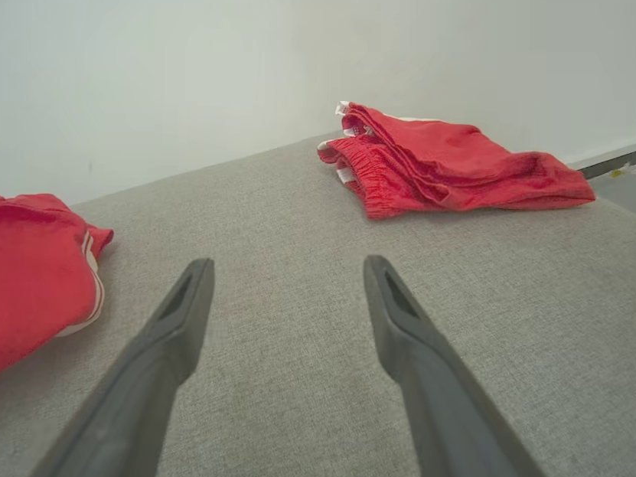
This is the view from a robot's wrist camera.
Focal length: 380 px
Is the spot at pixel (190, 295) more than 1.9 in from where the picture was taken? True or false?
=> true
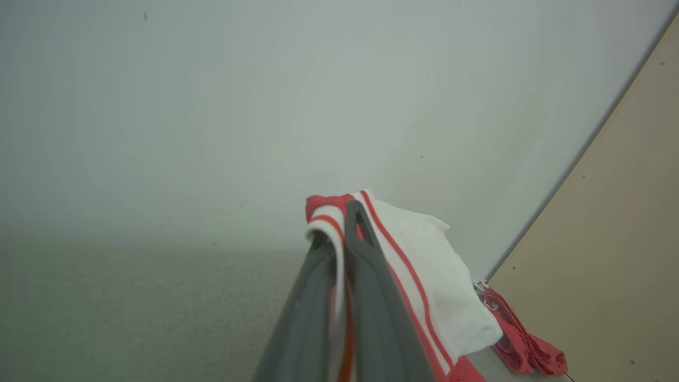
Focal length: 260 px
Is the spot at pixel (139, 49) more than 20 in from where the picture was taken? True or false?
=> false
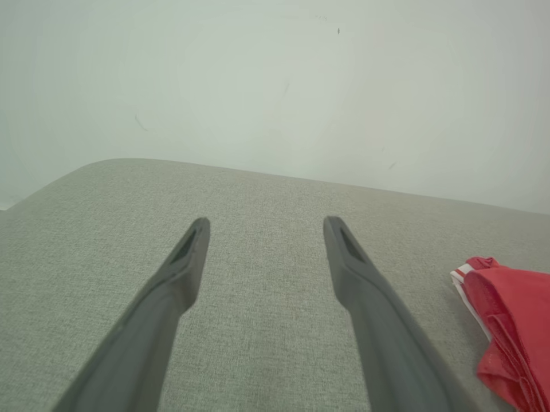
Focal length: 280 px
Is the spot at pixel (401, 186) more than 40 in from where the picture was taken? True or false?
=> false
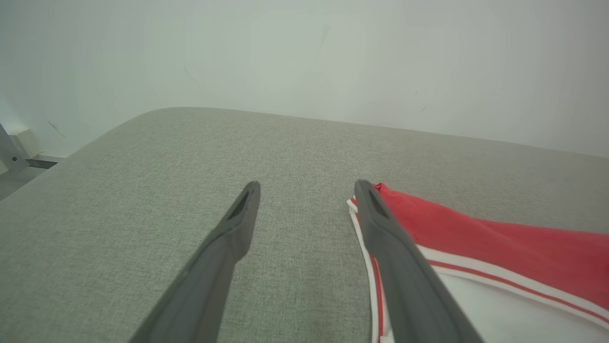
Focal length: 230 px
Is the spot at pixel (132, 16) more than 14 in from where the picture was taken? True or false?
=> true
